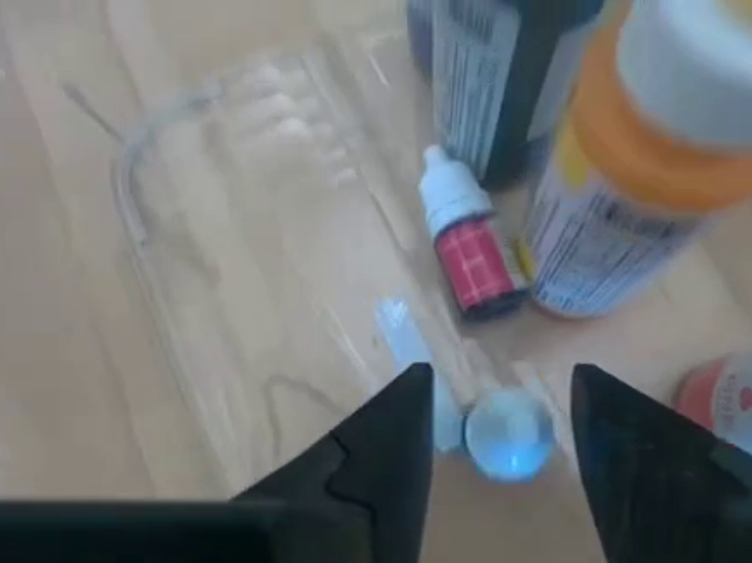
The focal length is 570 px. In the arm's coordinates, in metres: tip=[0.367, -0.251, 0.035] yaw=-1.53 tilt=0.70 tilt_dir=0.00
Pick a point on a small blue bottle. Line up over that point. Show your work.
Small blue bottle: pixel (505, 432)
Spot straight below the gripper: (499, 413)
Error right in the image ≈ 0.001 m
Error up in the image ≈ -0.004 m
Image right, in the arm's axes = (cos(yaw), sin(yaw)) = (cos(-1.53), sin(-1.53)) = (0.041, -0.999)
Image up, in the arm's axes = (-sin(yaw), cos(yaw)) = (0.999, 0.041)
Move = error right × image right + error up × image up = 0.001 × (0.041, -0.999) + (-0.004) × (0.999, 0.041) = (-0.004, -0.001) m
New position = tip + move = (0.367, -0.251) + (-0.004, -0.001) = (0.363, -0.252) m
Length of the move = √((-0.004)² + (-0.001)²) = 0.004 m
Lined up before moving (within 0.02 m)? 0.004 < 0.02, so yes
